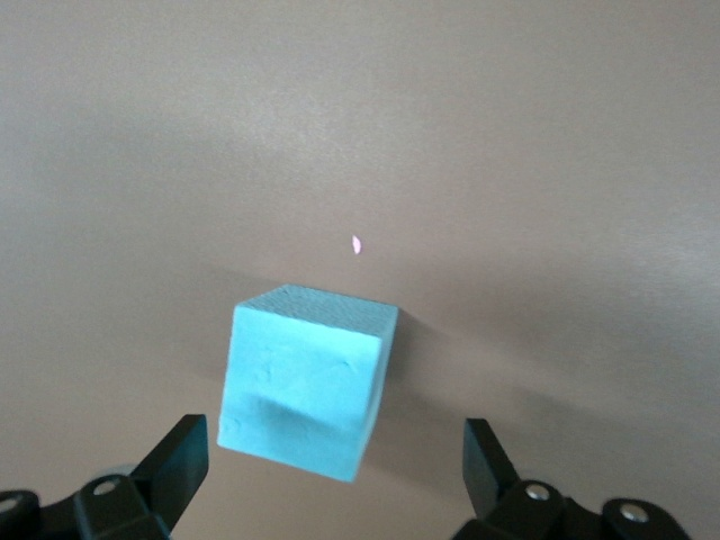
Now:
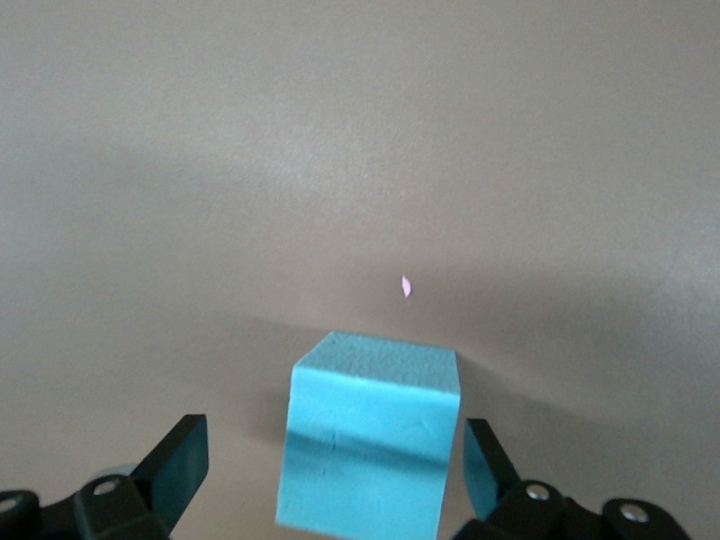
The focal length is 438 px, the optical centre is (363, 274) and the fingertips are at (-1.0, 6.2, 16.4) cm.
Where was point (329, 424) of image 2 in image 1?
[265, 359]
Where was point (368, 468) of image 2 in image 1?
[298, 401]
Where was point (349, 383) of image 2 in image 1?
[284, 323]
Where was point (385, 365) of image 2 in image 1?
[323, 311]
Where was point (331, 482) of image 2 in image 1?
[265, 411]
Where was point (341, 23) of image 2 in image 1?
out of view
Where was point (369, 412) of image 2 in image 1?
[301, 349]
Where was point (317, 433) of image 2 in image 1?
[254, 367]
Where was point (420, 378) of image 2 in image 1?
[350, 323]
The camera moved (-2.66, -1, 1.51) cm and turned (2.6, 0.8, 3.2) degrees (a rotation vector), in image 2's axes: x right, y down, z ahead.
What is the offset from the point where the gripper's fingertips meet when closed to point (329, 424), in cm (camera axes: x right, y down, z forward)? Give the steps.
Match in image 1: (265, 359)
Lens distortion: small
Without the rotation = (265, 359) rotated by (-2.6, -0.8, -3.2) degrees = (263, 386)
Shift in x = 263 - 329 = -66 px
Pixels from centre = 263 - 363 = -100 px
Depth = (focal length · move right - pixels from centre · move ahead) / shift = (438 · (-2.66) - (-100) · 1.51) / (-66) = (-1165.08 - (-151)) / (-66) = -1014.08 / (-66) = 15.4 cm
Right of the camera = (x - centre x) · depth / focal length = (329 - 363) · 15.4 / 438 = -1.2 cm
Down from the camera = (y - centre y) · depth / focal length = (424 - 274) · 15.4 / 438 = 5.3 cm
Offset = (right, down, depth) - fingertips = (-1.2, 5.3, 15.4) - (-1.0, 6.2, 16.4) = (-0.2, -0.9, -1.0) cm
Is that point where the fingertips would close? yes
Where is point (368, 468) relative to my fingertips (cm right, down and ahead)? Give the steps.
Match in image 1: (298, 401)
Lens distortion: small
Without the rotation = (298, 401) rotated by (-2.6, -0.8, -3.2) degrees = (299, 427)
Shift in x = 299 - 368 = -69 px
Pixels from centre = 299 - 363 = -64 px
Depth = (focal length · move right - pixels from centre · move ahead) / shift = (438 · (-2.66) - (-64) · 1.51) / (-69) = (-1165.08 - (-96.64)) / (-69) = -1068.44 / (-69) = 15.5 cm
Right of the camera = (x - centre x) · depth / focal length = (368 - 363) · 15.5 / 438 = 0.2 cm
Down from the camera = (y - centre y) · depth / focal length = (468 - 274) · 15.5 / 438 = 6.9 cm
Offset = (right, down, depth) - fingertips = (0.2, 6.9, 15.5) - (-1.0, 6.2, 16.4) = (1.2, 0.7, -0.9) cm
Is that point where the fingertips would close? yes
